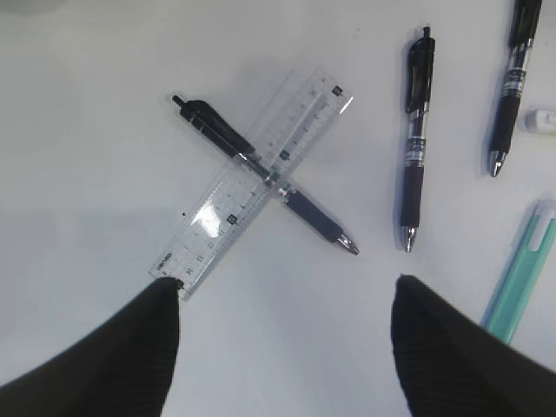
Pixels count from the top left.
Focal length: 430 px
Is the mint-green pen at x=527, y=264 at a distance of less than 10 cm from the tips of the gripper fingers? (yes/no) no
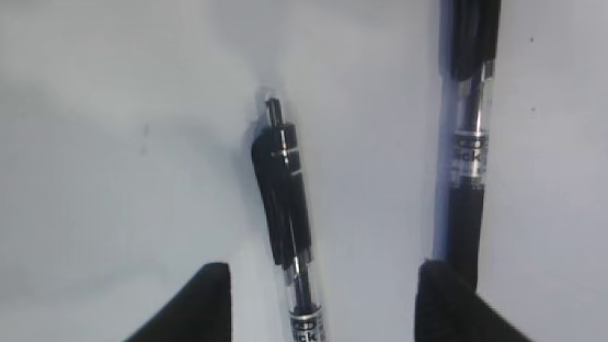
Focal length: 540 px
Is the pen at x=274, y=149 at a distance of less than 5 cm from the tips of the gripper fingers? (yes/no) no
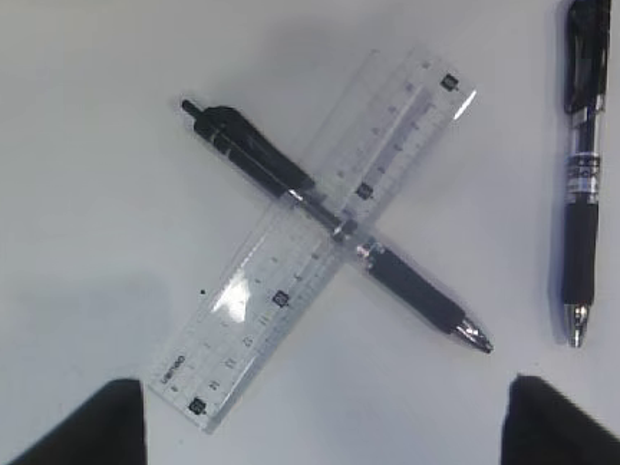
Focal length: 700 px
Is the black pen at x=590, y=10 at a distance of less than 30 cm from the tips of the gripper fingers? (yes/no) yes
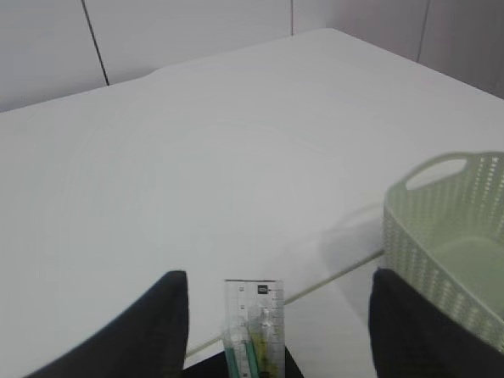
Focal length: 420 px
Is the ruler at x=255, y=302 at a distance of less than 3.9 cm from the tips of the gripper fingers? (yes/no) no
